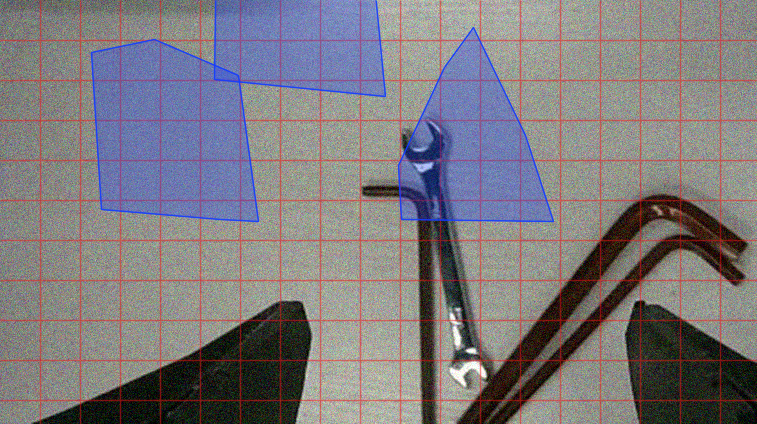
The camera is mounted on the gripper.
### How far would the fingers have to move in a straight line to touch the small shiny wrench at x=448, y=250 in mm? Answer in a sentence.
The small shiny wrench at x=448, y=250 is located 162 millimeters from the end effector's fingertips.

